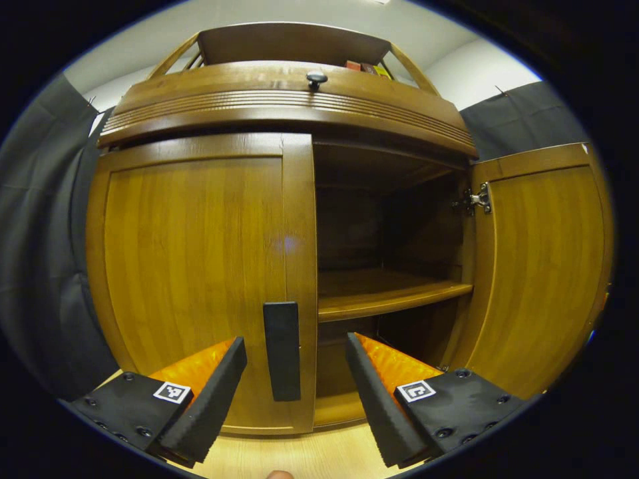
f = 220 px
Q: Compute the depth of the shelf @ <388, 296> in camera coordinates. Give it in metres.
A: I'd say 0.274 m.
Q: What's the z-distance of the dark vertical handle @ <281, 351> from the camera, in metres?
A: I'd say 0.178 m.
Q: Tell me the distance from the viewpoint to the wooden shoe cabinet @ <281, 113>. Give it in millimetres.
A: 193 mm.
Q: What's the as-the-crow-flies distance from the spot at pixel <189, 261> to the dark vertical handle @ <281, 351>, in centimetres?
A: Looks like 14.0 cm.
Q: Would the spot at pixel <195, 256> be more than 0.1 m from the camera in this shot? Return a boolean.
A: True
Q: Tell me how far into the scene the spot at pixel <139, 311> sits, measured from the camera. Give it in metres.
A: It's 0.165 m away.
